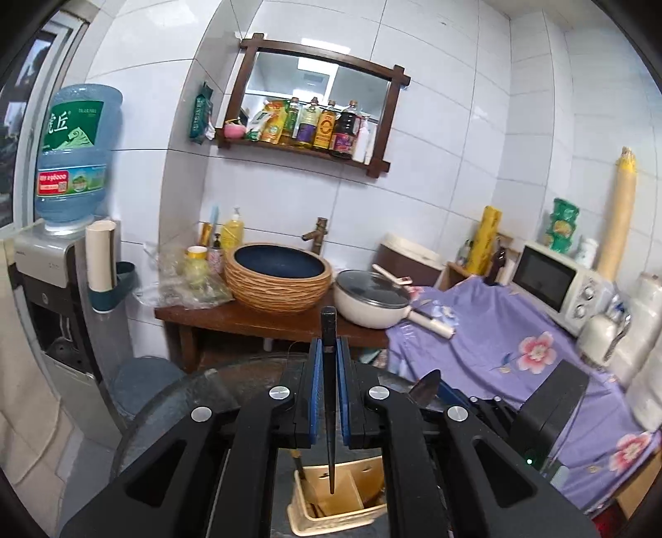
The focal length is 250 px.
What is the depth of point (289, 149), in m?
0.90
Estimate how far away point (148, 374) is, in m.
0.69
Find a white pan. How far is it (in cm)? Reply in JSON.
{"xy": [371, 299], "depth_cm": 81.1}
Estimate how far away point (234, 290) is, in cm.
79.5
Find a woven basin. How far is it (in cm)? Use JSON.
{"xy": [269, 277], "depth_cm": 73.6}
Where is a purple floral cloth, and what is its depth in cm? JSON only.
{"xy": [504, 348], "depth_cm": 79.0}
